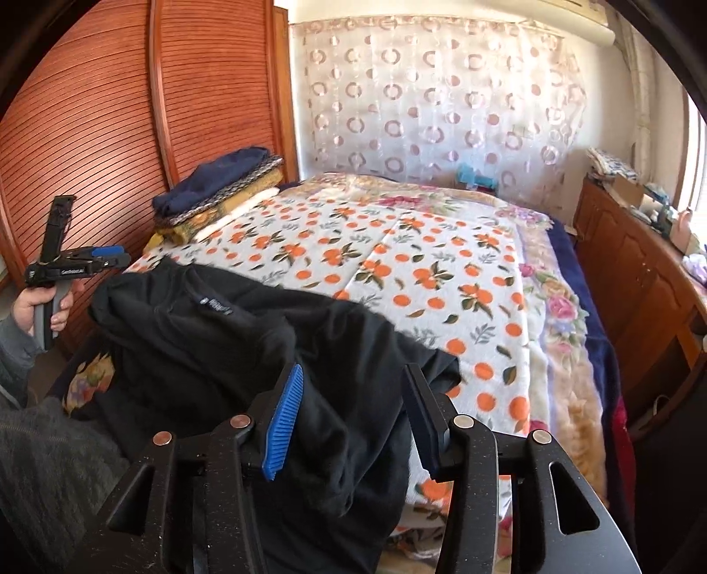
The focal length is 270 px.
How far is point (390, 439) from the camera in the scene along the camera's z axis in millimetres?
177

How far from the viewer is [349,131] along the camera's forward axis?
1.950 metres

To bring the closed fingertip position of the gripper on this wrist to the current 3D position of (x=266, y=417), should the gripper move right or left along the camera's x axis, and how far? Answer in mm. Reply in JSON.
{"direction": "left", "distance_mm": 28}

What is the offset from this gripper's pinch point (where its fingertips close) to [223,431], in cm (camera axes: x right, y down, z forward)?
(-4.0, 0.3, -6.1)

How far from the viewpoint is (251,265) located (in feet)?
1.277

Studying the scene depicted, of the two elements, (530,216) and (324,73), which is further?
(324,73)

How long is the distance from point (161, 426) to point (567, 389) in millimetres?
728

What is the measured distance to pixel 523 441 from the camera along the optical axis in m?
0.065

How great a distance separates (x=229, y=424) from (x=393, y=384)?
0.462ft

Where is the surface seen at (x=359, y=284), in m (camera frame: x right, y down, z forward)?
(0.010, -0.019, 0.344)

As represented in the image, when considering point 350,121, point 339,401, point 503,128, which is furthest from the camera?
point 350,121

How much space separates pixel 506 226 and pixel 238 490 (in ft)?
4.220

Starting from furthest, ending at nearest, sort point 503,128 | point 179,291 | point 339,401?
1. point 503,128
2. point 179,291
3. point 339,401

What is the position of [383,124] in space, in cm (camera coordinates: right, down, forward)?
(25.1, -139.4, 182.0)

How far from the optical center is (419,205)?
118.9 cm

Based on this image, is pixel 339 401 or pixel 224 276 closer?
pixel 339 401

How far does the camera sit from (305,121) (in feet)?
6.586

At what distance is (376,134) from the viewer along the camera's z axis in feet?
6.214

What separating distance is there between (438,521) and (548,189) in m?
2.235

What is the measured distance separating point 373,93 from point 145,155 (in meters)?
1.738

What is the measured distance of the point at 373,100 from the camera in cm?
171.2

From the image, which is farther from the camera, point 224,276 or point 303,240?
point 303,240

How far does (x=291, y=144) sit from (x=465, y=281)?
7.681 ft

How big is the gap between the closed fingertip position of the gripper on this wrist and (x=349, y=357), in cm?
8.3

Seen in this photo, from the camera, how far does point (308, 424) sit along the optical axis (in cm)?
15.7

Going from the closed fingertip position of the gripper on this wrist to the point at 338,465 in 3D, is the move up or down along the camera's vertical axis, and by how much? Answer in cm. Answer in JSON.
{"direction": "down", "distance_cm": 6.6}

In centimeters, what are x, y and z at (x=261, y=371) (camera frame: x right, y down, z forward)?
(-6.9, 5.4, 19.4)
